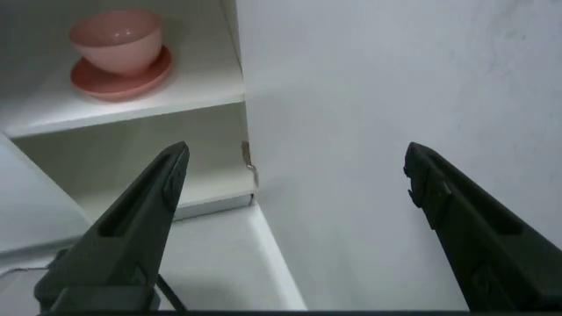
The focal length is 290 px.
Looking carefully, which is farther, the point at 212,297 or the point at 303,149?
the point at 212,297

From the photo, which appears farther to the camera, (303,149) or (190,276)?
(190,276)

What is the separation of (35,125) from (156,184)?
1.615ft

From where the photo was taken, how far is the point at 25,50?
535 mm

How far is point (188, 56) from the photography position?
54.7 centimetres

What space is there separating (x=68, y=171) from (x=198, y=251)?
0.334m

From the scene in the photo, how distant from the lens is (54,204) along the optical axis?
571 millimetres

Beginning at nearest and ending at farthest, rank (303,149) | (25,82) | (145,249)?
(145,249) → (303,149) → (25,82)

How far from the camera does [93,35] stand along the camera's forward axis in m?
0.499

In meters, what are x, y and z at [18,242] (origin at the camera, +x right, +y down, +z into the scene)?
(-0.599, 0.195, 0.659)

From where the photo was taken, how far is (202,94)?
0.493 metres

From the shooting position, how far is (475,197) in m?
0.086

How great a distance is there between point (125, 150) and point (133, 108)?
226 millimetres

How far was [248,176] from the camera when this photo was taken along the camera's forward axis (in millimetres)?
651

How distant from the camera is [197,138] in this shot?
67.0cm

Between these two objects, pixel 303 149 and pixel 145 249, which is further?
pixel 303 149

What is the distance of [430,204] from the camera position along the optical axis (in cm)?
10.0

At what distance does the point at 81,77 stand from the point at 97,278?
1.732ft

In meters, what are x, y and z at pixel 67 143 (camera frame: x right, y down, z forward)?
(-0.490, -0.035, 0.660)

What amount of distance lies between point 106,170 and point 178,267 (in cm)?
26.4

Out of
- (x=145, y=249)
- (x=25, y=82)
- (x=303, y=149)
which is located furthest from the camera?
(x=25, y=82)

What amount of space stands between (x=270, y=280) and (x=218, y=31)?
542 mm

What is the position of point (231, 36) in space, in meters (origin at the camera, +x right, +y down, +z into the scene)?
(-0.096, -0.250, 0.583)
